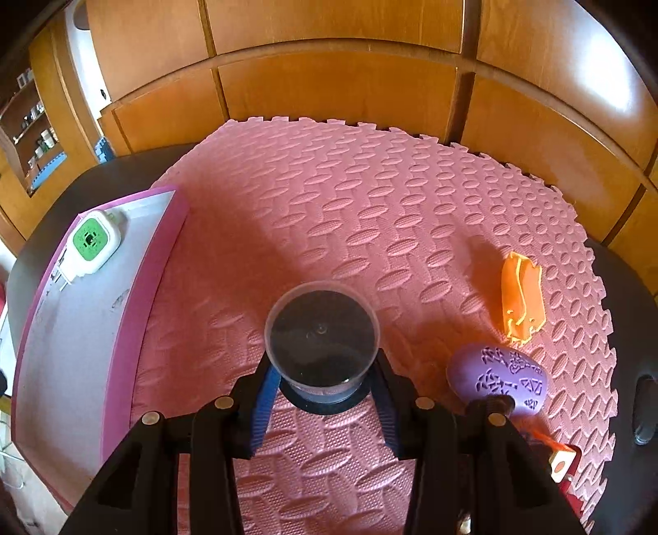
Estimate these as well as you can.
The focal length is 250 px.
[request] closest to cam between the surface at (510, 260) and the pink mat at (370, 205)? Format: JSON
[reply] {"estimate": "surface at (510, 260)"}
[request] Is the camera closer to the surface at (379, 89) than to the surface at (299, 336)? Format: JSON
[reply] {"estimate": false}
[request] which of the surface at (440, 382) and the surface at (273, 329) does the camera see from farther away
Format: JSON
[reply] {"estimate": "surface at (440, 382)"}
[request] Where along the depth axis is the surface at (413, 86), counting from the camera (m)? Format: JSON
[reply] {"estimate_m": 0.240}
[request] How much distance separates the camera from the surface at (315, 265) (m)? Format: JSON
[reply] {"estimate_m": 0.180}
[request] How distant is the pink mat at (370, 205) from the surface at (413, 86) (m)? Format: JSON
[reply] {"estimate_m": 0.211}
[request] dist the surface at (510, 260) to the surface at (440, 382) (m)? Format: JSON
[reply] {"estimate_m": 0.107}
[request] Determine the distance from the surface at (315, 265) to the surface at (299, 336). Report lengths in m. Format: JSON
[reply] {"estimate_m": 0.095}
